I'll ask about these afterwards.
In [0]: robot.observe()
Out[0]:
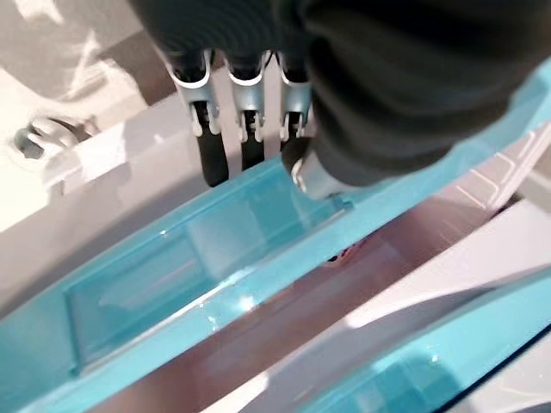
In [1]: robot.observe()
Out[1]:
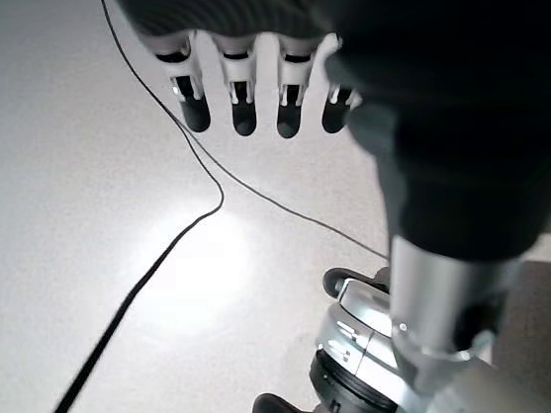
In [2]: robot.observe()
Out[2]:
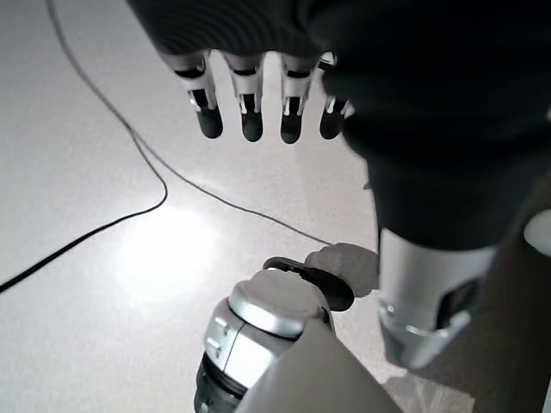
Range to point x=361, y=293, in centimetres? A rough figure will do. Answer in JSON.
{"estimate_cm": 54}
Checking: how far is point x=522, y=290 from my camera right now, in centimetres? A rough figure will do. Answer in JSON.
{"estimate_cm": 53}
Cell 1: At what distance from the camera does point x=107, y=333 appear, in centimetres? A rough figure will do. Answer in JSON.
{"estimate_cm": 61}
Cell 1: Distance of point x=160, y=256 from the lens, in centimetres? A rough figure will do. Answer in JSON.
{"estimate_cm": 65}
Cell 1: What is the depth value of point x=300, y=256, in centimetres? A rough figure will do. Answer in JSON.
{"estimate_cm": 61}
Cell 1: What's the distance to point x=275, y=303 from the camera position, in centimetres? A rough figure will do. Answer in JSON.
{"estimate_cm": 59}
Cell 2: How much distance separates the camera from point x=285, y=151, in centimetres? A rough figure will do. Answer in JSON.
{"estimate_cm": 62}
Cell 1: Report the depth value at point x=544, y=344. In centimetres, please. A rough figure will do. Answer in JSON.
{"estimate_cm": 51}
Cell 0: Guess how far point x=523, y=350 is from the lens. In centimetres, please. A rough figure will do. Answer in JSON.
{"estimate_cm": 15}
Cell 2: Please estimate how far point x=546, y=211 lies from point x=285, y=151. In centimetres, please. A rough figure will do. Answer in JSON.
{"estimate_cm": 56}
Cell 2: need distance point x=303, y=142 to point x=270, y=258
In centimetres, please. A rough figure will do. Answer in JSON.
{"estimate_cm": 28}
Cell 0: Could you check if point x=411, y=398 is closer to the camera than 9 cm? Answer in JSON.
{"estimate": false}
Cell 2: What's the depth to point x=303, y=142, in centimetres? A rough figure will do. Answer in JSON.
{"estimate_cm": 62}
